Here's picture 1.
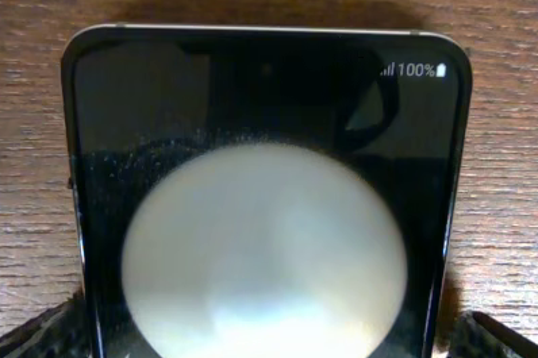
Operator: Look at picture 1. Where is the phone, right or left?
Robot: left
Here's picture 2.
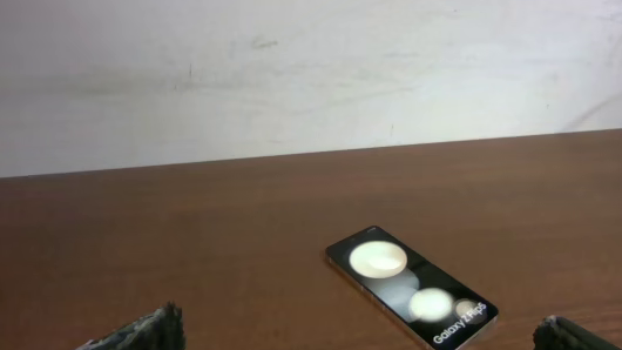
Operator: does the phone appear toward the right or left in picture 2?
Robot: right
